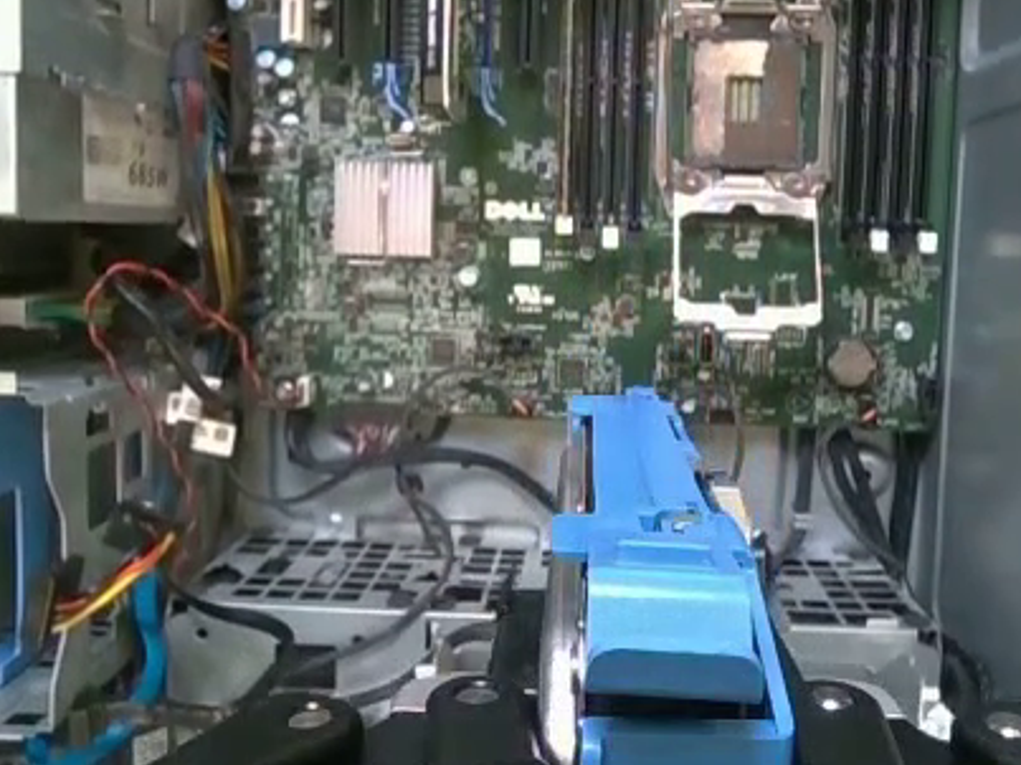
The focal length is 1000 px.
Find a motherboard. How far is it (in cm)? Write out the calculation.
Position in the image: (594, 34)
Opposite edges: (233, 58), (950, 81)
Apparent span = √((950 − 233)² + (81 − 58)²) = 717 px
Actual span ≈ 31.4 cm
Depth = focal length × actual span / apparent span = 1000 × 31.4 / 717 = 43.8 cm
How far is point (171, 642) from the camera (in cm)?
38.1
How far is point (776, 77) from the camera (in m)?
0.43
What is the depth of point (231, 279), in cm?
39.6
